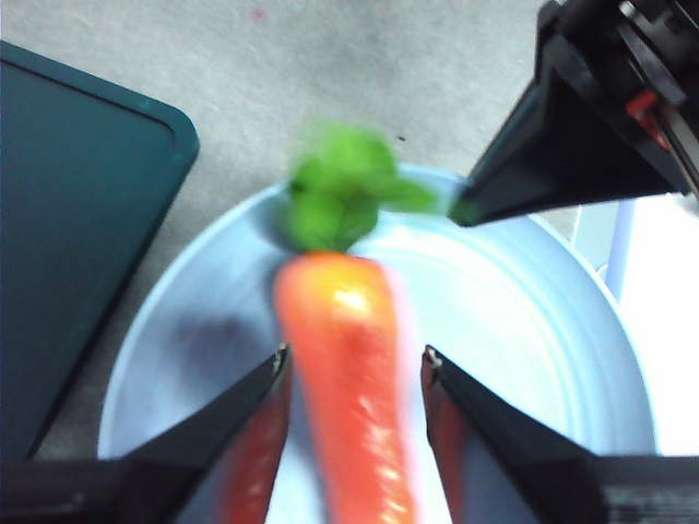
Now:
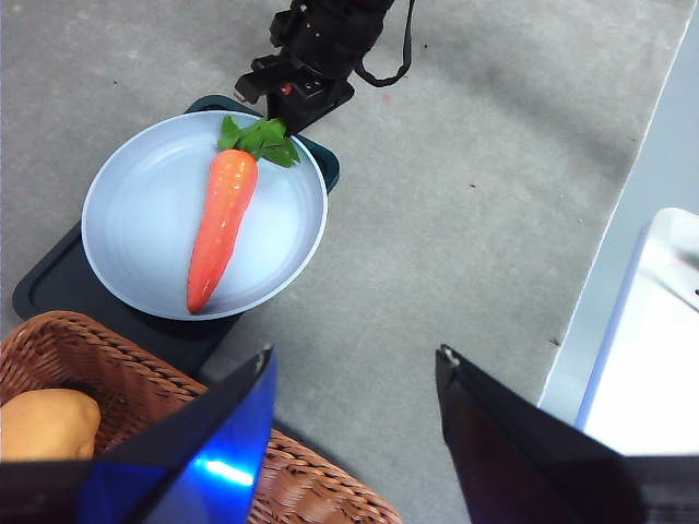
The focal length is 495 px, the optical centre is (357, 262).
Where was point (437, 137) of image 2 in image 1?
[341, 68]
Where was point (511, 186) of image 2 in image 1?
[454, 131]
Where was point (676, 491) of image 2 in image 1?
on the gripper
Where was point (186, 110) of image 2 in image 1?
out of view
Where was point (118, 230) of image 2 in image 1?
out of view
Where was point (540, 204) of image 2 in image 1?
hidden
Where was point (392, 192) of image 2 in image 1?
[285, 162]
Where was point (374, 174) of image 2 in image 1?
[253, 136]
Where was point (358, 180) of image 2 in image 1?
[231, 150]
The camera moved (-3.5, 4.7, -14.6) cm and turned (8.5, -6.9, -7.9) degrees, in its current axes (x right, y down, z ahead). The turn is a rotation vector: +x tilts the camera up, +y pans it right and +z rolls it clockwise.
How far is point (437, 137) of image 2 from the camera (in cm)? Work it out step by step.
Match in image 1: (341, 68)
Lens distortion: small
With the camera's turn undone = (341, 68) rotated by (-8.5, 6.9, 7.9) degrees = (421, 151)
Parallax in x = 421 - 437 = -16 px
Pixels from centre = 421 - 357 = 64 px
Depth = (focal length * move right - pixels from centre * move ahead) / parallax = (495 * (-3.5) - 64 * (-14.6)) / (-16) = (-1732.5 - (-934.4)) / (-16) = -798.1 / (-16) = 49.9 cm
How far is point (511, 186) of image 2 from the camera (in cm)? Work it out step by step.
Match in image 1: (454, 131)
Lens distortion: small
With the camera's turn undone = (454, 131) rotated by (-8.5, 6.9, 7.9) degrees = (527, 223)
Parallax in y = 223 - 186 = 37 px
Pixels from centre = 223 - 262 = -39 px
Depth = (focal length * move down - pixels from centre * move ahead) / parallax = (495 * 4.7 - (-39) * (-14.6)) / 37 = (2326.5 - 569.4) / 37 = 1757.1 / 37 = 47.5 cm
